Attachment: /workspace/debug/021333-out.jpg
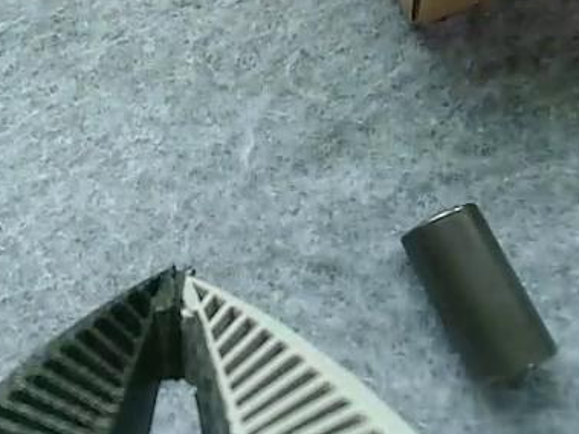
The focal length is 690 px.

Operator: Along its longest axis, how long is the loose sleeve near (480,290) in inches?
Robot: around 1.3 inches
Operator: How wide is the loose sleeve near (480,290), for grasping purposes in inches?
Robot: around 0.7 inches
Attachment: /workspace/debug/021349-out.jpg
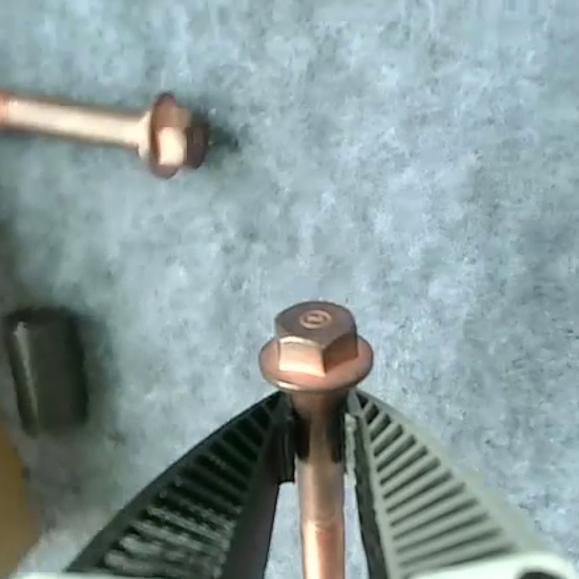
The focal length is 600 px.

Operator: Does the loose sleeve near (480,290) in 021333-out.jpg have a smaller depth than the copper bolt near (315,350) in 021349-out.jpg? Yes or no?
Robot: no
